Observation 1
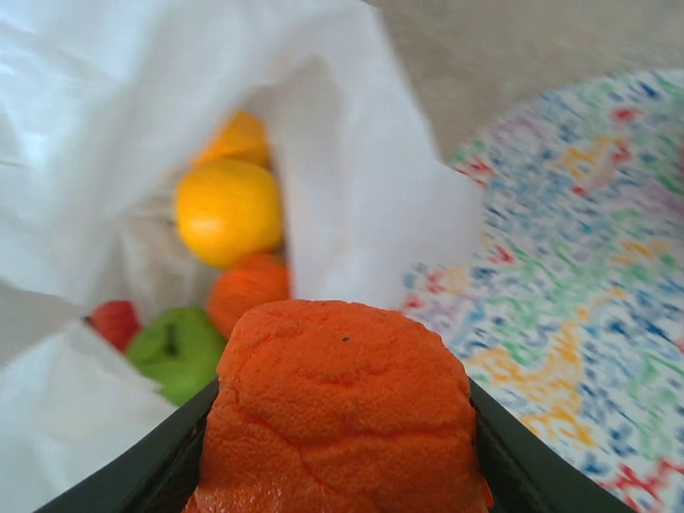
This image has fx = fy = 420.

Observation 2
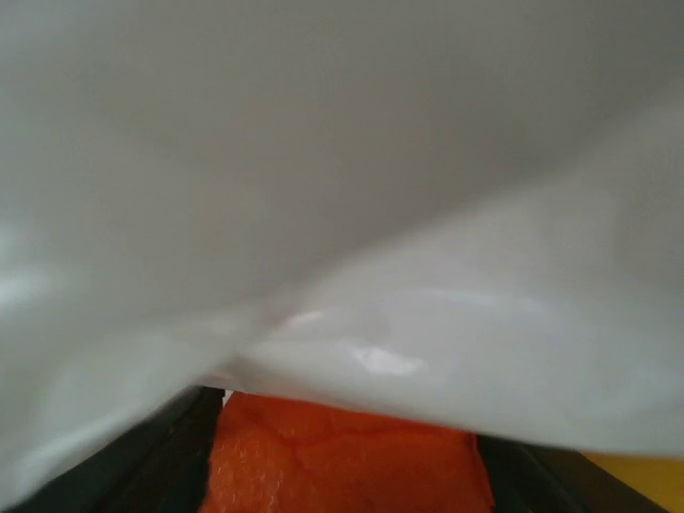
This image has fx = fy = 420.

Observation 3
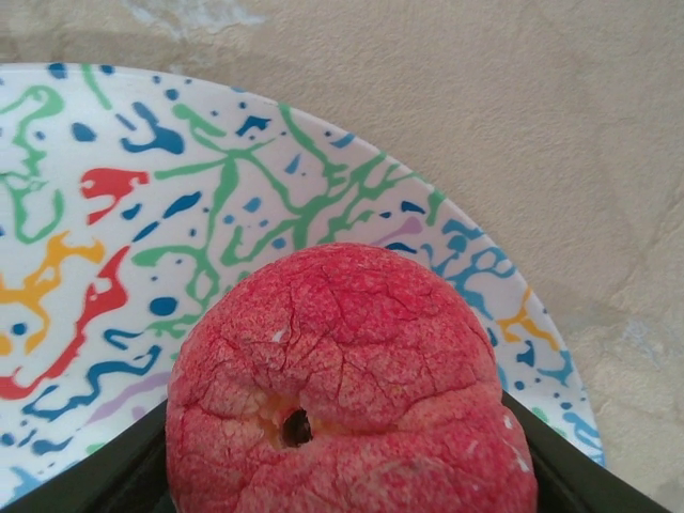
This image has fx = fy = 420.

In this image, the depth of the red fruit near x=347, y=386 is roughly 61 mm.
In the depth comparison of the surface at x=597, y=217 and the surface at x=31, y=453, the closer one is the surface at x=31, y=453.
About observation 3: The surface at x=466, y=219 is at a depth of 99 mm.
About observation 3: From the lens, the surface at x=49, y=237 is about 92 mm away.
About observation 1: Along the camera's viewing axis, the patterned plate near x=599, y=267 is 227 mm out.
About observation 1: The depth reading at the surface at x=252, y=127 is 310 mm.
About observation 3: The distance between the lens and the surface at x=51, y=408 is 96 mm.
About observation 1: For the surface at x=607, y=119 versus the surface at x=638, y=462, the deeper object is the surface at x=607, y=119.
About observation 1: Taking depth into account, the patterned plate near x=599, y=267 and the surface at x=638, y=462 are 96 mm apart.
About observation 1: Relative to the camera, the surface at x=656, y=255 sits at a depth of 217 mm.
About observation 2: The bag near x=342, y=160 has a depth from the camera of 284 mm.
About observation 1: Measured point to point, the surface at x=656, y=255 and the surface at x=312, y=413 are 225 mm apart.
